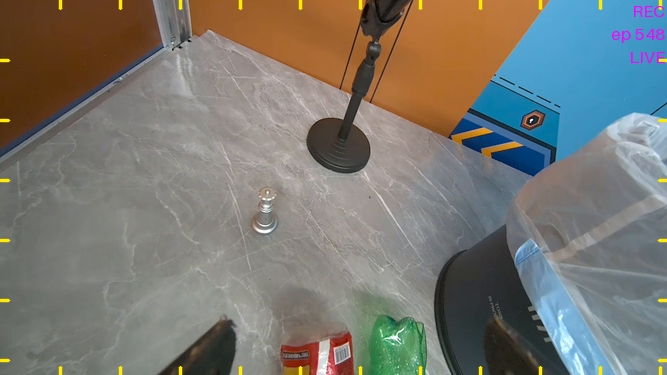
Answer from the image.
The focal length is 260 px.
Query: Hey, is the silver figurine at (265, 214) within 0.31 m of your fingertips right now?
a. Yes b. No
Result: a.
